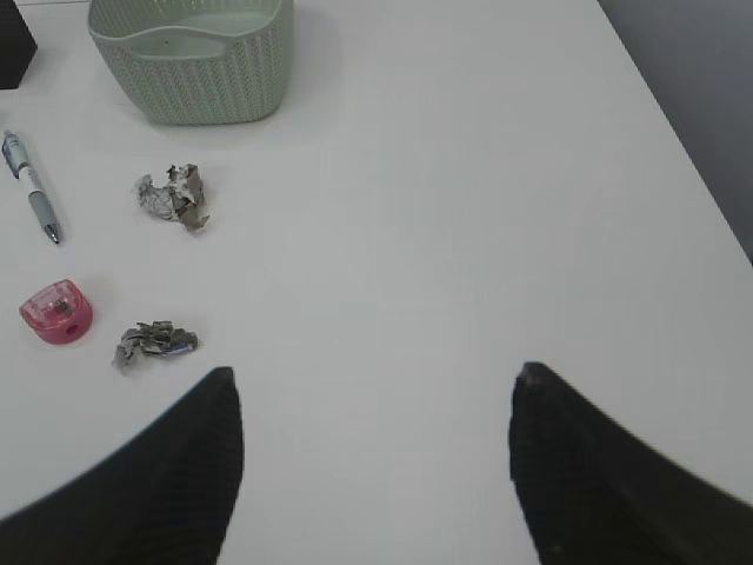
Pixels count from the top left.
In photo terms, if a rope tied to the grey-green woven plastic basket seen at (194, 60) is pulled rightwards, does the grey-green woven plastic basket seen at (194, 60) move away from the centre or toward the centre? toward the centre
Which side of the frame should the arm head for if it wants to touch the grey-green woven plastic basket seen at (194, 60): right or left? left
